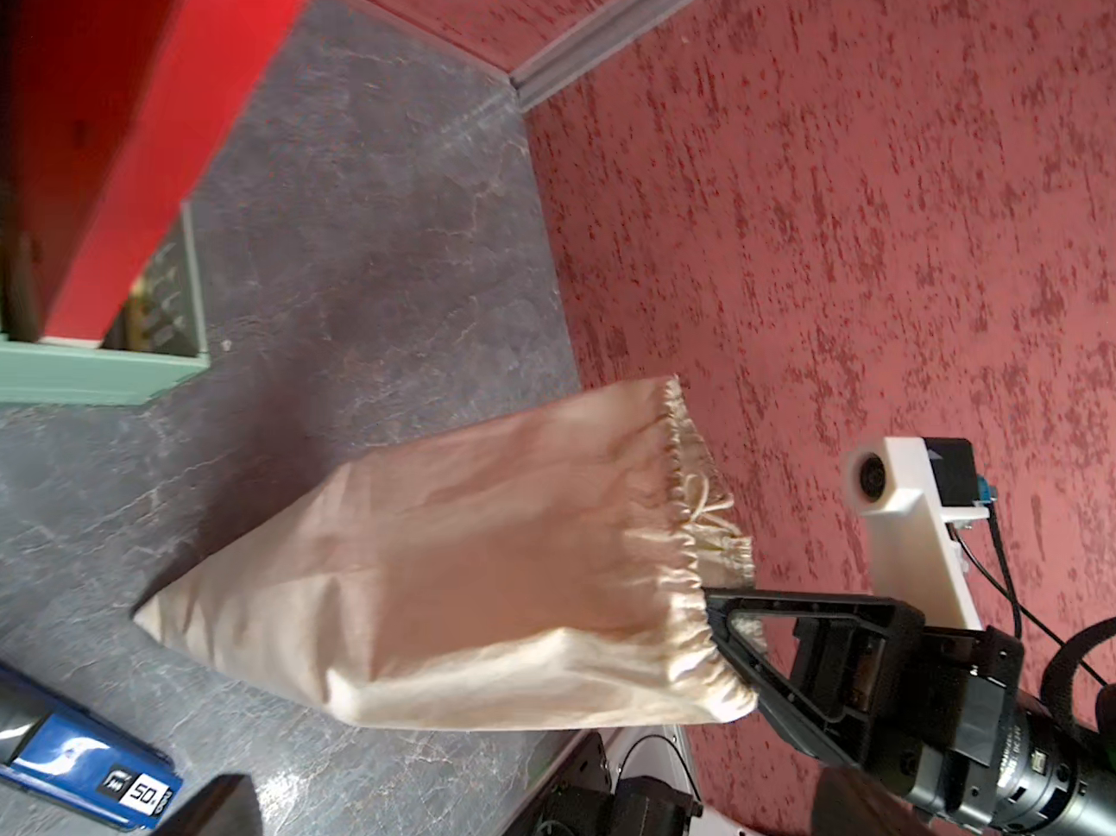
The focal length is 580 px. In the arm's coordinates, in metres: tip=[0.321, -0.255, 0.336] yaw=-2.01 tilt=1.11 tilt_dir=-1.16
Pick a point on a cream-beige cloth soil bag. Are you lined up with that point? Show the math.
Cream-beige cloth soil bag: at (476, 588)
Going straight down, the gripper lands at: (39, 702)
Offset right in the image ≈ 0.122 m
Offset up in the image ≈ 0.046 m
Image right, in the arm's axes = (cos(yaw), sin(yaw)) = (cos(-2.01), sin(-2.01)) = (-0.425, -0.905)
Image up, in the arm's axes = (-sin(yaw), cos(yaw)) = (0.905, -0.425)
Move = offset right × image right + offset up × image up = 0.122 × (-0.425, -0.905) + 0.046 × (0.905, -0.425) = (-0.010, -0.130) m
Target = tip + move = (0.321, -0.255) + (-0.010, -0.130) = (0.311, -0.385) m
Length of the move = √((-0.010)² + (-0.130)²) = 0.130 m
Lined up (within 0.02 m)? 0.130 ≥ 0.02, so no
